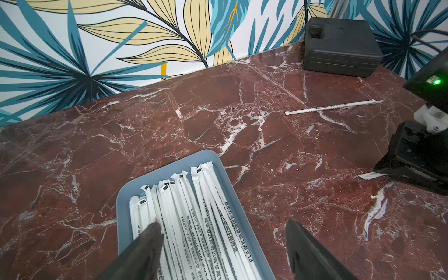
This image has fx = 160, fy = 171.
### Estimate how far the straws at (194, 218) sits to the left or right of the gripper tips.
I'd say 5.1 centimeters to the left.

### Would a 6 centimeters advance of the TCP along its approach vector fall short of the straws at (194, 218)? True or false?
true

